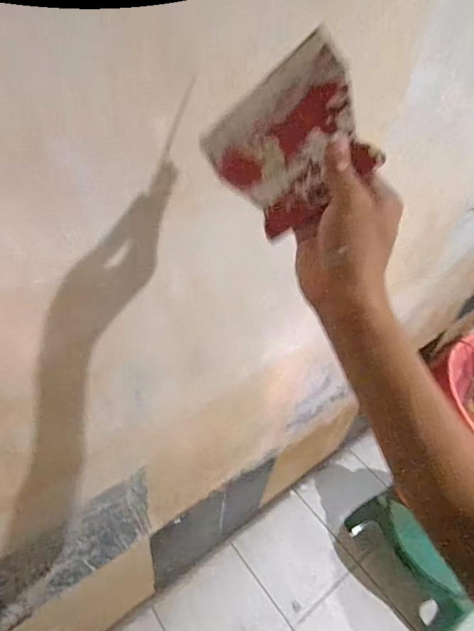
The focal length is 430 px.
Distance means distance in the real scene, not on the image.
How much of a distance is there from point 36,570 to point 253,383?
0.471 meters

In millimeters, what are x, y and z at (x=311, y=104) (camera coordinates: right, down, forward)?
(55, -155, 317)

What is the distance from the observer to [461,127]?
0.786 meters

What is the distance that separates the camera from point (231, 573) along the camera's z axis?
132.0cm

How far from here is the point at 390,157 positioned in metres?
0.890

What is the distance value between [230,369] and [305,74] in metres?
0.468

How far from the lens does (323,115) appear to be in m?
0.315

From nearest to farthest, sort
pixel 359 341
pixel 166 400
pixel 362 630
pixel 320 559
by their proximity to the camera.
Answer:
pixel 359 341
pixel 166 400
pixel 362 630
pixel 320 559

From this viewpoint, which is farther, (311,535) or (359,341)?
(311,535)

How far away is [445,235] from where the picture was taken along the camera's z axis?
3.116 ft

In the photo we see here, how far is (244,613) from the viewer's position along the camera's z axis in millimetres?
1253

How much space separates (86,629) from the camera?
3.798 ft

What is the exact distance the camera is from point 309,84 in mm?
316

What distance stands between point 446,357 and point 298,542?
2.618 ft

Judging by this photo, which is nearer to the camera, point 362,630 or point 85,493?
point 85,493

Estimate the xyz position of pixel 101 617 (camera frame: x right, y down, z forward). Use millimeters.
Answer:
(-372, 832, 1188)

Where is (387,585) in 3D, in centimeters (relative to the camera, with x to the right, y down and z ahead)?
(46.8, 84.0, 133.9)

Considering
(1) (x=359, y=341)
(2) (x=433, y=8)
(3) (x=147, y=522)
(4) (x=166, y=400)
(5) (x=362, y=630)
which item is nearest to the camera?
(1) (x=359, y=341)

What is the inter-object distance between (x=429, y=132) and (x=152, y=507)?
0.902m

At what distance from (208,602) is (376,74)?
1.418m

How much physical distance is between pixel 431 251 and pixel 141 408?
733mm

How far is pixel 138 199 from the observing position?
38.9 centimetres
